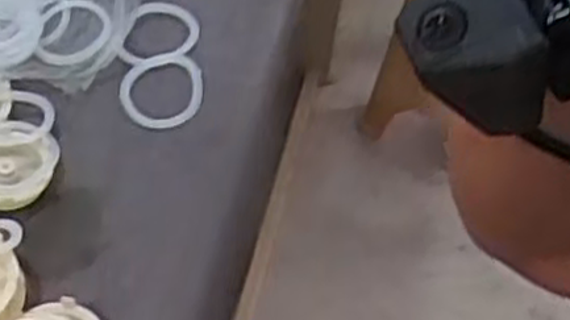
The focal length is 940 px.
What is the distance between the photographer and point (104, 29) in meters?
0.663

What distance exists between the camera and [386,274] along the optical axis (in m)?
1.391

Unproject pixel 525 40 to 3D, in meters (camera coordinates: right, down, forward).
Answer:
(0.055, -0.028, 0.235)

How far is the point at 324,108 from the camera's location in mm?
1612

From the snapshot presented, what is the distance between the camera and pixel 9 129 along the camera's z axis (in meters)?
0.581

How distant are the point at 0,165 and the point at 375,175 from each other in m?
0.942

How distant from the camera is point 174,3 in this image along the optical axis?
0.682 metres

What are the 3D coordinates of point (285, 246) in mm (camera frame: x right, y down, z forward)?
(-1, 118, 1287)

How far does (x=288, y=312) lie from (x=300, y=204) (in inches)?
5.96

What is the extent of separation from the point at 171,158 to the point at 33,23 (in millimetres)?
153

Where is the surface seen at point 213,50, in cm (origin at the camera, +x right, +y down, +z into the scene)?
(-5.1, -7.6, 66.4)

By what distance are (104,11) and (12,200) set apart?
174 millimetres

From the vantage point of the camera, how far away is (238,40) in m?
0.683

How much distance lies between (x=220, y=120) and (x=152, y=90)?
51mm

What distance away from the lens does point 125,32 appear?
0.656m

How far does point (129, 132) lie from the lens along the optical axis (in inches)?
23.92

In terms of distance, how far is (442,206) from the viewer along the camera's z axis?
4.847ft
